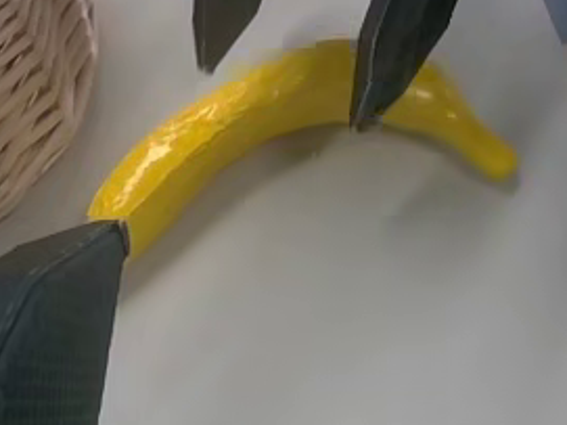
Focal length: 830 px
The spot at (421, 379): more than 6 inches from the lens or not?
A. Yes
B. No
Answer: A
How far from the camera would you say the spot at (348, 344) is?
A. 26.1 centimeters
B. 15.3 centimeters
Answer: A
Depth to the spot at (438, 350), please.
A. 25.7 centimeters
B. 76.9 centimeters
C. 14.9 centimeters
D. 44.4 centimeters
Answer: A
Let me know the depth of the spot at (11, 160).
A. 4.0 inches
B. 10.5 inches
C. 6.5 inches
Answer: B
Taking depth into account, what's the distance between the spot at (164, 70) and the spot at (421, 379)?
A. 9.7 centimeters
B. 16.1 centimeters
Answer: B
